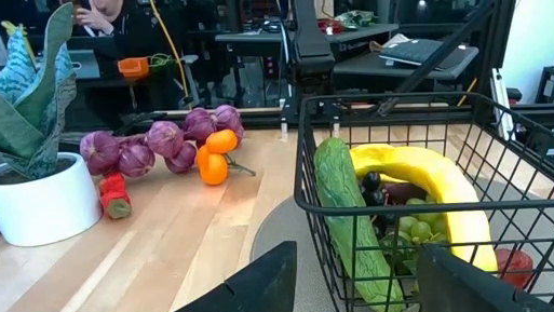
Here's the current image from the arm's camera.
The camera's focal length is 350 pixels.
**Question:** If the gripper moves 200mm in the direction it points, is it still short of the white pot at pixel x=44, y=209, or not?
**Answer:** yep

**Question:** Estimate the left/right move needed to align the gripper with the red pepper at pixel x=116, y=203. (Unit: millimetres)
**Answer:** Around 264mm to the left.

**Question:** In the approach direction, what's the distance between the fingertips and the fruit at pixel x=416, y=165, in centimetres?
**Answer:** It's 23.6cm.

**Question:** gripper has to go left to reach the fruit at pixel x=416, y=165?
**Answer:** nope

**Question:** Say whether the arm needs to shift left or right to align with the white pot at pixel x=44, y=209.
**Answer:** Pretty sure it's left.

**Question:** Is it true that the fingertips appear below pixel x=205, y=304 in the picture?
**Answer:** Nope.

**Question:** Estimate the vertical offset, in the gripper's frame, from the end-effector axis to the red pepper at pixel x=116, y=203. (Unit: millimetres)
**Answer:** Move the gripper 93mm down.

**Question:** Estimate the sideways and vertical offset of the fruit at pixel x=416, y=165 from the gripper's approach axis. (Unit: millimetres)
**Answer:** The in-plane displacement from the gripper axis to the fruit at pixel x=416, y=165 amounts to 76mm to the right and 32mm down.

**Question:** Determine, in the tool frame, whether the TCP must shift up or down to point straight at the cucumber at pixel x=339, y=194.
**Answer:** To aim directly at the cucumber at pixel x=339, y=194, the end effector must shift, in its own frame, down.

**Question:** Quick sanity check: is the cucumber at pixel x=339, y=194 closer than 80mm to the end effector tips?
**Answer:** nope

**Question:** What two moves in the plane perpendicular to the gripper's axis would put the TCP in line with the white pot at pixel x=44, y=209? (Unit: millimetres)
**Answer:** The gripper should go 313mm to the left and 83mm down.

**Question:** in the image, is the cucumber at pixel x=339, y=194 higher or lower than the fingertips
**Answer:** In the image, the cucumber at pixel x=339, y=194 appears higher than the fingertips.

